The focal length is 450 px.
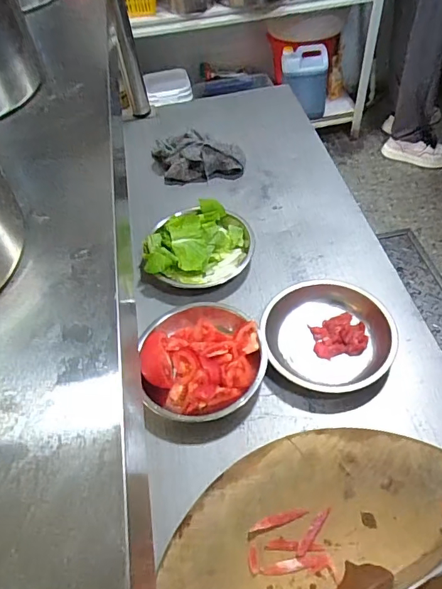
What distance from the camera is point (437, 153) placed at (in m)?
1.862

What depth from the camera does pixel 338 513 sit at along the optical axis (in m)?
0.385

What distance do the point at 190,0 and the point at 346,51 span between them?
2.221 ft

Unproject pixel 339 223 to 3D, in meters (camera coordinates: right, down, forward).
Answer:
(0.174, -0.103, 0.661)

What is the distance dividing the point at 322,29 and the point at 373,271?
147.0 cm

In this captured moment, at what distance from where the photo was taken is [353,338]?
52.3cm

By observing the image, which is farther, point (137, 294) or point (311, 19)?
point (311, 19)

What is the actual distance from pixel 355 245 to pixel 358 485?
0.334 m

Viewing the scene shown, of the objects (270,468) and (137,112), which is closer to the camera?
(270,468)

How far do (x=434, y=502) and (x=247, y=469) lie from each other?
15.9cm

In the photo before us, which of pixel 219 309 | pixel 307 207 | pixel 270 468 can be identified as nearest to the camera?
pixel 270 468

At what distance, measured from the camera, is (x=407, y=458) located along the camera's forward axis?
0.406 m

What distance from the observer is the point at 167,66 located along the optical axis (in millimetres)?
1818

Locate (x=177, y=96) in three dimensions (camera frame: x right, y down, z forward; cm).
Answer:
(-17.2, -79.4, 181.3)

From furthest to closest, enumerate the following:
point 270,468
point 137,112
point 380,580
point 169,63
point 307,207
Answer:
point 169,63, point 137,112, point 307,207, point 270,468, point 380,580

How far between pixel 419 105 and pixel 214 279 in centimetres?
170.3

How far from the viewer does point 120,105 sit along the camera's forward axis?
863 mm

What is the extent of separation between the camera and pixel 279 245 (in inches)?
25.32

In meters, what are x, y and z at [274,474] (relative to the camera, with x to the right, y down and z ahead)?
(0.048, 0.162, 0.408)

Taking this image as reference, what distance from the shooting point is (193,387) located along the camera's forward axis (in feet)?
1.593

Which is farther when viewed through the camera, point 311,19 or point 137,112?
point 311,19

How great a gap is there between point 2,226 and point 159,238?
35.9 cm

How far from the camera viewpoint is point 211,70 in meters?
1.937
